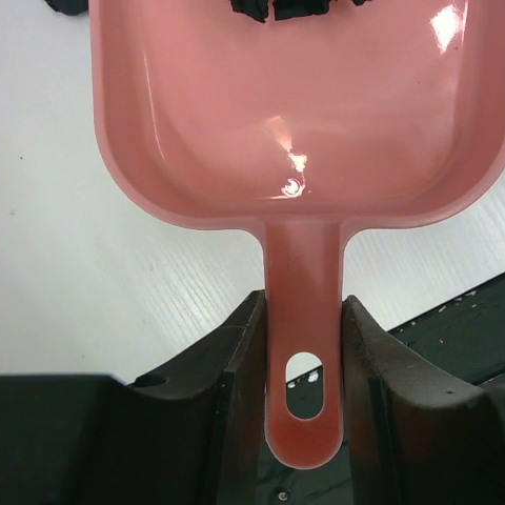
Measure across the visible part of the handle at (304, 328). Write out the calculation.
Physical size ~ 8.0 cm
Opposite edges: (304, 222), (304, 468)
Apparent size = 468 - 222 = 246 px
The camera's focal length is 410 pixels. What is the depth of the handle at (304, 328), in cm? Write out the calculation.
Depth = focal length * physical size / apparent size = 410 * 8.0 / 246 = 13.3 cm
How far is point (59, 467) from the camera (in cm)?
3.1
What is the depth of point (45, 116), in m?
0.303
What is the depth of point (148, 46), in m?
0.156
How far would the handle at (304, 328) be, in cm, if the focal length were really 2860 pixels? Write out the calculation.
Depth = focal length * physical size / apparent size = 2860 * 8.0 / 246 = 93.0 cm
